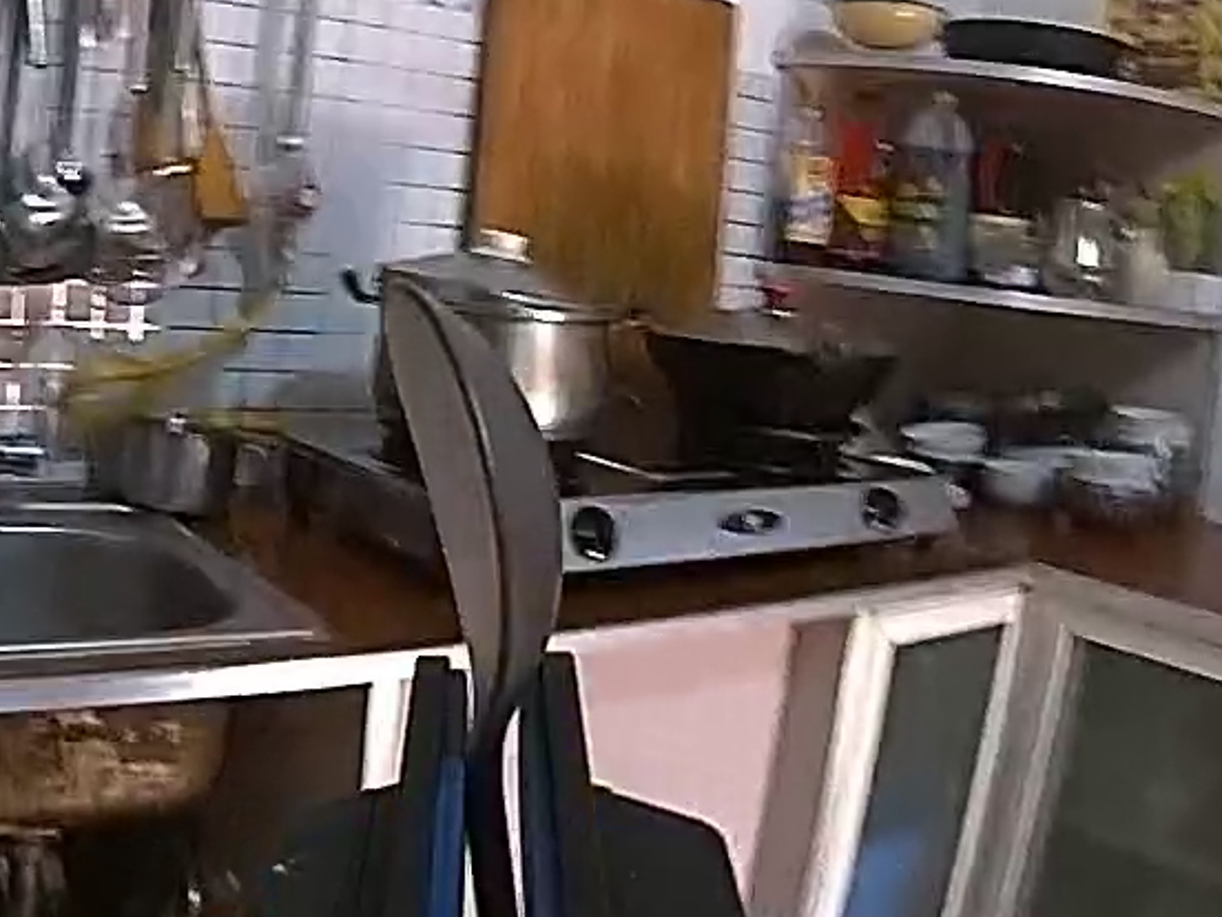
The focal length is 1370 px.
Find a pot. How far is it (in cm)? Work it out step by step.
Position in the image: (556, 337)
Endpoints: (425, 257), (608, 392)
Span in pixels = sqrt((608 - 425)^2 + (392 - 257)^2) = 227 px
Physical span ≈ 22.7 cm
Depth = focal length * physical span / span in pixels = 1370 * 22.7 / 227 = 137.0 cm
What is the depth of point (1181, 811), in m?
1.394
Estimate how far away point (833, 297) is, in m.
2.086
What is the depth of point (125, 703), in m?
1.020
